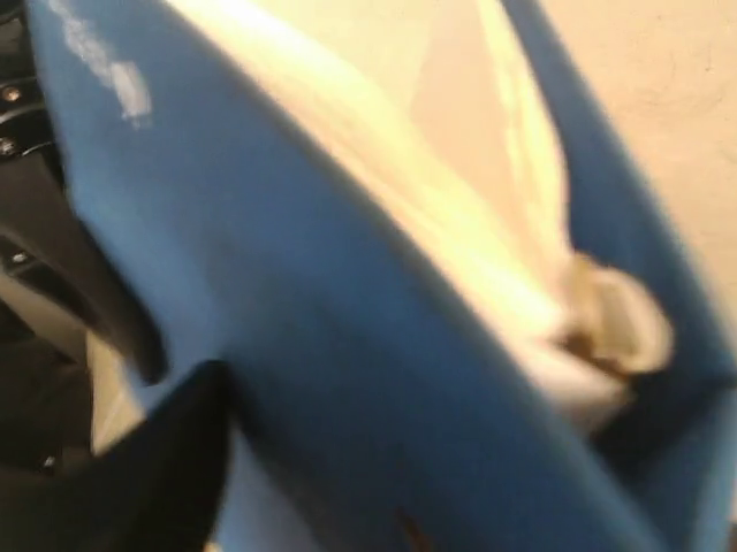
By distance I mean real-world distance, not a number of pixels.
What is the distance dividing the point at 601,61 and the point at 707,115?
0.053 metres

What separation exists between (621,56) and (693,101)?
0.038m

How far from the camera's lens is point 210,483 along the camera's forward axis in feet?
0.242

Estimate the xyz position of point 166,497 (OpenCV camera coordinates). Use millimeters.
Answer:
(-25, 30, 70)

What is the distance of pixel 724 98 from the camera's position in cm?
17.1

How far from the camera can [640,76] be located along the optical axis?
0.198 m

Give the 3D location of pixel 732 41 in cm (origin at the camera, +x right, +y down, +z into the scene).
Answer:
(11.2, -6.5, 17.5)

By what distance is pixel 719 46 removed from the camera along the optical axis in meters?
0.178

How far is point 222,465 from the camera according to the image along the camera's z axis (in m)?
0.079

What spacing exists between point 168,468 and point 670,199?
0.524 ft

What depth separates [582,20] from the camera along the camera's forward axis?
0.229 meters

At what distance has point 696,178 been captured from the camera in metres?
0.169

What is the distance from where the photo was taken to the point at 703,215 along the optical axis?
16.3 cm

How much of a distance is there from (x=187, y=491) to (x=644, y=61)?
19.9 cm
